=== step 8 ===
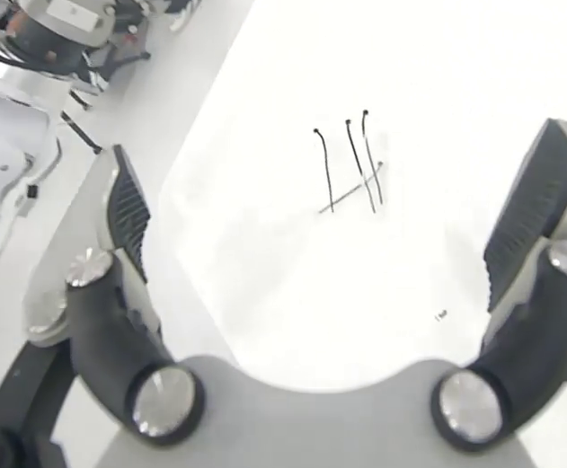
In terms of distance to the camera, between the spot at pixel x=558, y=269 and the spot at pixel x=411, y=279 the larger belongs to the spot at pixel x=411, y=279.
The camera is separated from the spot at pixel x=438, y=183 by 35.5 cm.
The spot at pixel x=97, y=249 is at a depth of 9.5 cm.
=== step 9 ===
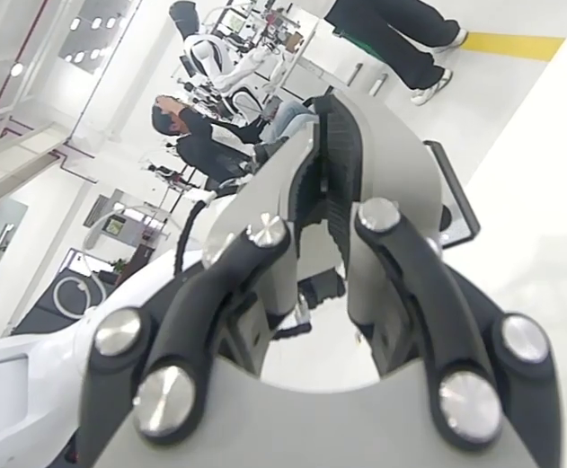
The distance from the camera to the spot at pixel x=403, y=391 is 6.8 cm.
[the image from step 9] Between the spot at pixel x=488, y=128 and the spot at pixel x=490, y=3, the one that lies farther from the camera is the spot at pixel x=490, y=3.
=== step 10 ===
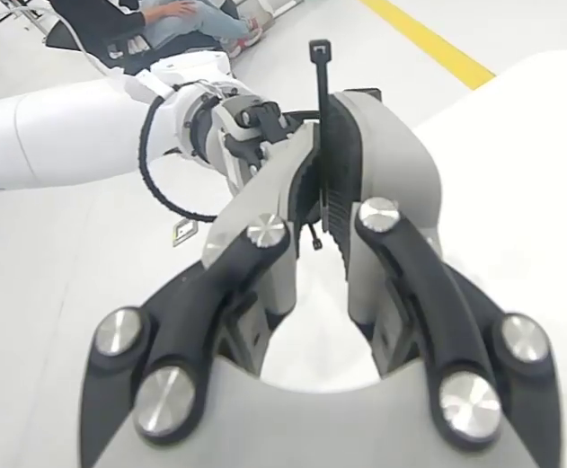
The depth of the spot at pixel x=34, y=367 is 185.5 cm.
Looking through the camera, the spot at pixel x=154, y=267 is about 178.3 cm away.
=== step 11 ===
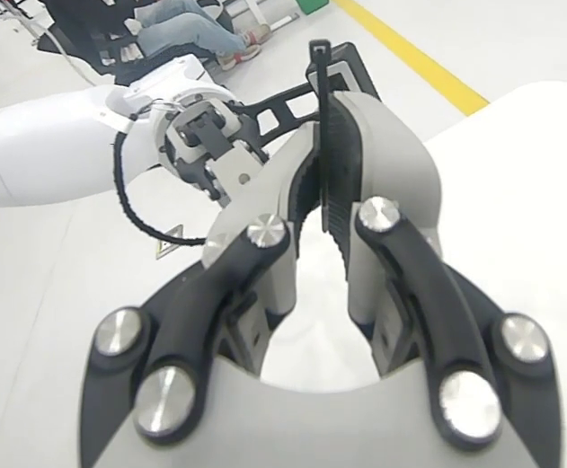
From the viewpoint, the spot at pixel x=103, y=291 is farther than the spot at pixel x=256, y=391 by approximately 174.7 cm.
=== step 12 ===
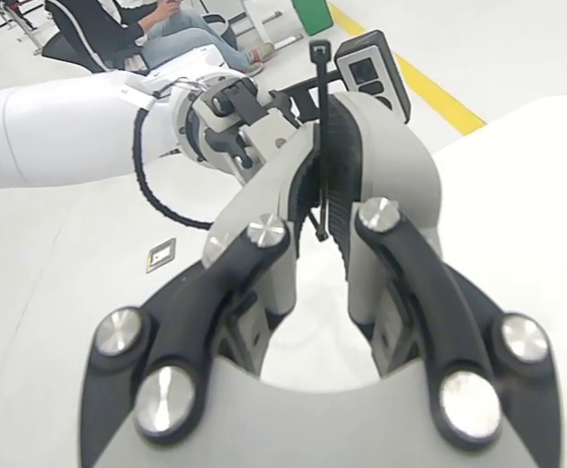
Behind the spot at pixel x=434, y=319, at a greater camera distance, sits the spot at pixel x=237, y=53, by 219.3 cm.
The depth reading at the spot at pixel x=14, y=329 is 188.1 cm.
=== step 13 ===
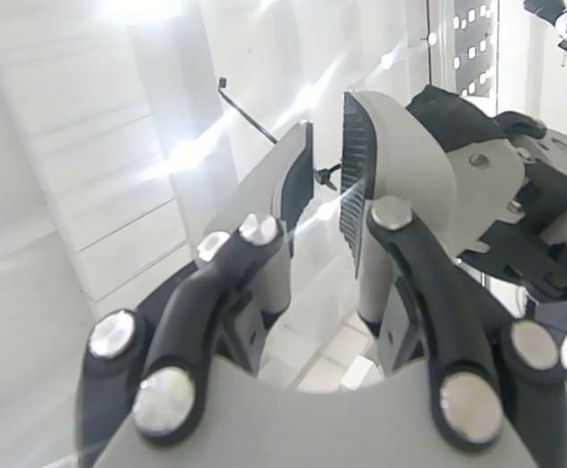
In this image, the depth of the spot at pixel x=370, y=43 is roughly 530.6 cm.
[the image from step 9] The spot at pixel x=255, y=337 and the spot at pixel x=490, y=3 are 221.7 cm apart.
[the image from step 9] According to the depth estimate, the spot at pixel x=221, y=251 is 9.1 cm from the camera.
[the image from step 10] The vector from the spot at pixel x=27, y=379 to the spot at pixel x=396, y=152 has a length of 205.3 cm.
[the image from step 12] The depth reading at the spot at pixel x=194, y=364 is 7.1 cm.
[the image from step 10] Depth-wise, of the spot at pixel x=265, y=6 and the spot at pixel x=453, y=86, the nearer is the spot at pixel x=453, y=86.
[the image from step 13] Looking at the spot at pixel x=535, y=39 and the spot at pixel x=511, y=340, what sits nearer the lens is the spot at pixel x=511, y=340.
